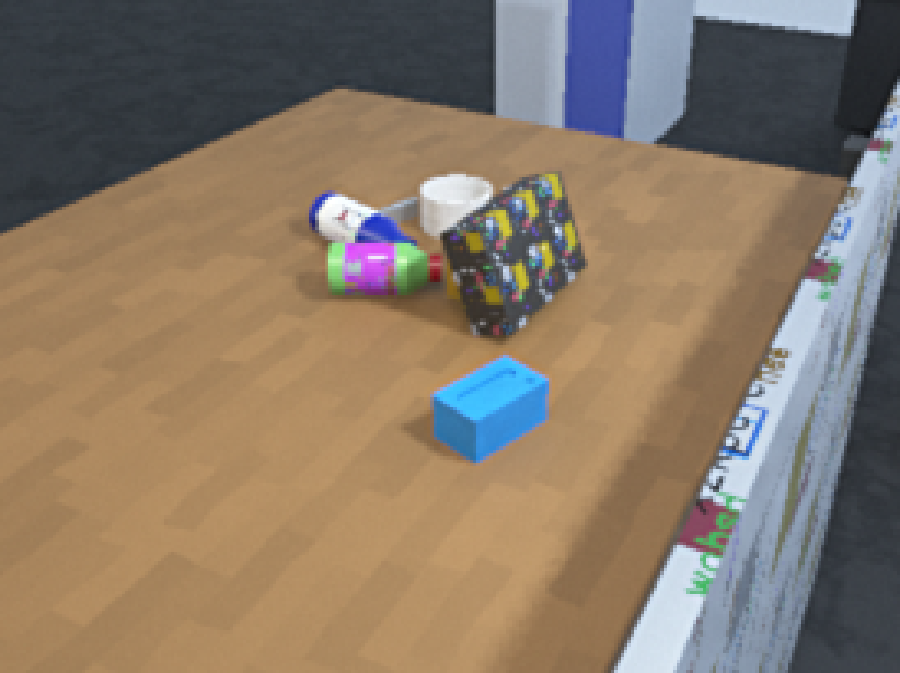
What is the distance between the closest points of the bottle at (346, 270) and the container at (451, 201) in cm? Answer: 10.6 centimeters
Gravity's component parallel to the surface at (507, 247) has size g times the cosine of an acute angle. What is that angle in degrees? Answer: 21°
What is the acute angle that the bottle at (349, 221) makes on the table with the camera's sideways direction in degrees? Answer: 46°
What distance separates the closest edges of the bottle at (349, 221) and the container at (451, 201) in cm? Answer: 5.6 centimeters
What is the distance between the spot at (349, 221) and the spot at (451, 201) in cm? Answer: 16.6 centimeters
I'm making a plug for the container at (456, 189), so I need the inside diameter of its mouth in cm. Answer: 7.8 centimeters
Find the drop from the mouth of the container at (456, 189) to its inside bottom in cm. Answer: 4.3 centimeters
